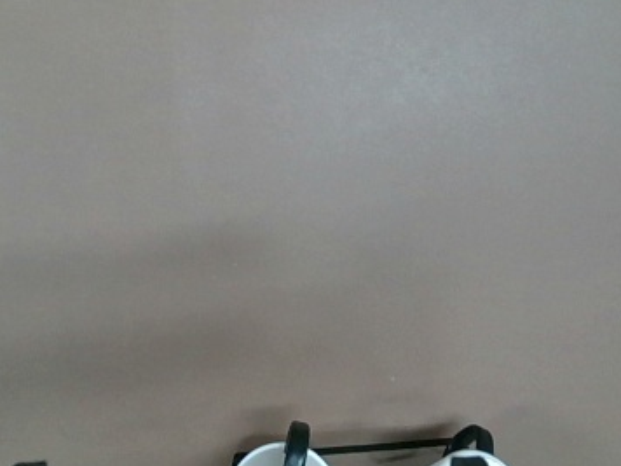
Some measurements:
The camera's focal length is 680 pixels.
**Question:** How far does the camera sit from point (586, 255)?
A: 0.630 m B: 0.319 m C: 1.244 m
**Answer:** A

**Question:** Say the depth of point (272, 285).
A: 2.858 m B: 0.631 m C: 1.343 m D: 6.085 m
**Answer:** B

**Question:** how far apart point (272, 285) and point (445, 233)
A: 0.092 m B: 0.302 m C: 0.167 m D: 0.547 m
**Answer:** C

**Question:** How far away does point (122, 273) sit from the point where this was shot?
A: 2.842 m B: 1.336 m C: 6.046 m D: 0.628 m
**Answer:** D

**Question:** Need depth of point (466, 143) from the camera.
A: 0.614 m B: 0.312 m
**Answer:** A

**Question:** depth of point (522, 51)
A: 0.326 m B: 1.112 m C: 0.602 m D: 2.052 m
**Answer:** C

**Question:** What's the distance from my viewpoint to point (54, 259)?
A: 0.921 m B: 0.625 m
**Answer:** B

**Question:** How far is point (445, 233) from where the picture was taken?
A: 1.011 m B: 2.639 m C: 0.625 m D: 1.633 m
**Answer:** C

